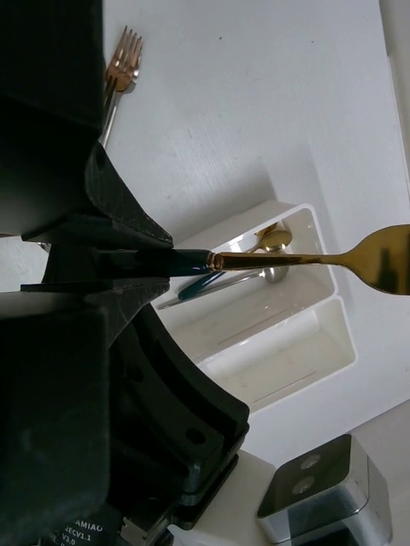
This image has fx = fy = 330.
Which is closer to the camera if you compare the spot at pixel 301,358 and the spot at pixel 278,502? That would be the spot at pixel 278,502.
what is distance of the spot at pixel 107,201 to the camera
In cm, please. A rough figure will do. 8cm from the camera.
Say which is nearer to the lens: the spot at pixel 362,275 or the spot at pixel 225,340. The spot at pixel 362,275 is closer to the camera.
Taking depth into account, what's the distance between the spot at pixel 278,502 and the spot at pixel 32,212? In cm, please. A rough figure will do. 13cm
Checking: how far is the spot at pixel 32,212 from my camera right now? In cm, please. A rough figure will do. Estimated at 7cm.
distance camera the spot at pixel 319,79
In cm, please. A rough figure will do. Around 42cm.
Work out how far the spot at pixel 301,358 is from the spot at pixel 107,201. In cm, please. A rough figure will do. Estimated: 54cm.
